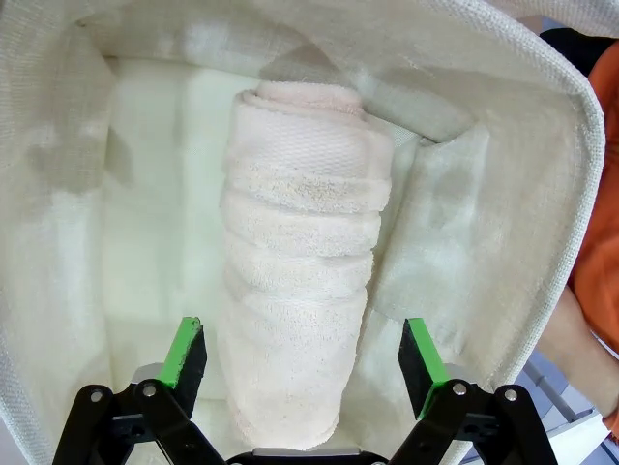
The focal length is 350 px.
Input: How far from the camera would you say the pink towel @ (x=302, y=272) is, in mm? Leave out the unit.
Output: 149
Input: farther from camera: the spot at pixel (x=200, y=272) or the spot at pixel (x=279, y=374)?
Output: spot at pixel (x=200, y=272)
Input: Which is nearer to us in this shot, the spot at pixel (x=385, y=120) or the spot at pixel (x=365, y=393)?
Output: spot at pixel (x=385, y=120)
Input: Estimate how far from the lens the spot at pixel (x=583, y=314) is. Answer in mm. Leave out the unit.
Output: 313
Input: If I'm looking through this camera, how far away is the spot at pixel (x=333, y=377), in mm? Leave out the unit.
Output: 176
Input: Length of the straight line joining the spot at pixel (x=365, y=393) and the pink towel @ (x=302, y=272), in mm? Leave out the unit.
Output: 150
